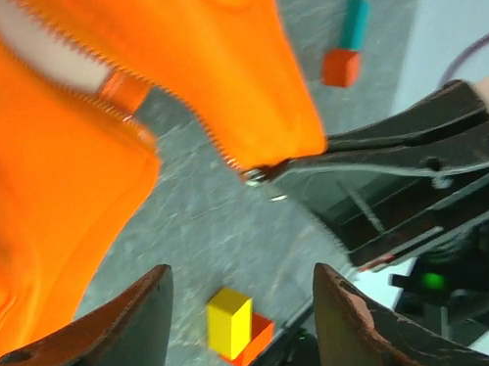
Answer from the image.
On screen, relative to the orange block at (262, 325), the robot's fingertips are higher.
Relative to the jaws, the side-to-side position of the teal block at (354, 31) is 10.2cm right.
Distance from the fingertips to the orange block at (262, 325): 25.2cm.
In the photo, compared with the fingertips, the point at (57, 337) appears lower.
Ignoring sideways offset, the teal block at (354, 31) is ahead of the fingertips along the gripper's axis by 29.4cm.
